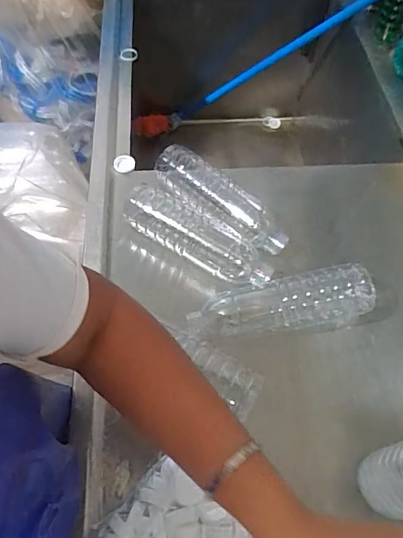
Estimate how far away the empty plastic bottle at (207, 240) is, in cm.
57.0
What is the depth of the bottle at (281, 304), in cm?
50.0
